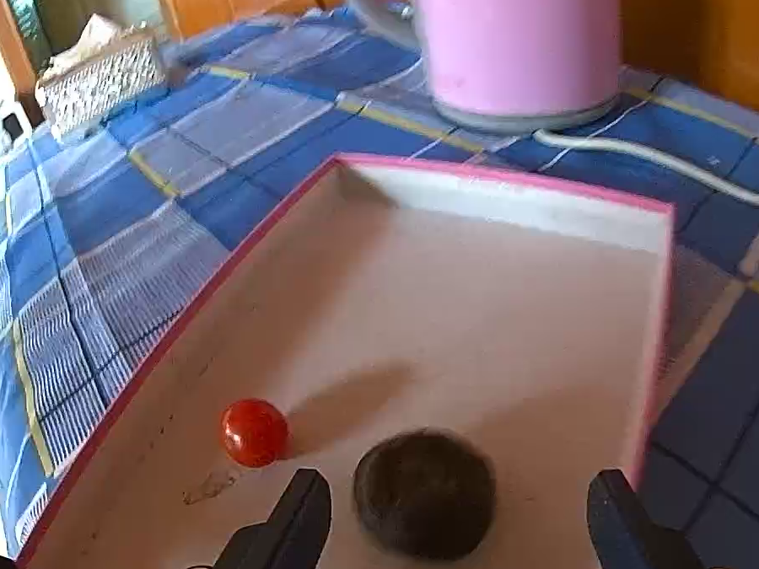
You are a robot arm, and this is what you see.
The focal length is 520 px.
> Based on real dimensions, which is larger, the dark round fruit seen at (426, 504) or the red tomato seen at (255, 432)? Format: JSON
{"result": "dark round fruit"}
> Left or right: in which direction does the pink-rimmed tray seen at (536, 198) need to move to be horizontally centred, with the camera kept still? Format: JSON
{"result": "left"}
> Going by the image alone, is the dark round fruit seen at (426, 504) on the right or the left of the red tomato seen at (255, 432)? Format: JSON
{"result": "right"}
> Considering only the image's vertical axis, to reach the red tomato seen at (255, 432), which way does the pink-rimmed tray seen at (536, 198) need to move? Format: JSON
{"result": "down"}
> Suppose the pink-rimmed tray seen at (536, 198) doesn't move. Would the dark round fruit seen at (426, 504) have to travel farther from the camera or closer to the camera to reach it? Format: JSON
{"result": "farther"}
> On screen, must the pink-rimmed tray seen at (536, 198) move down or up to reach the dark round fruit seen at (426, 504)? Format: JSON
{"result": "down"}
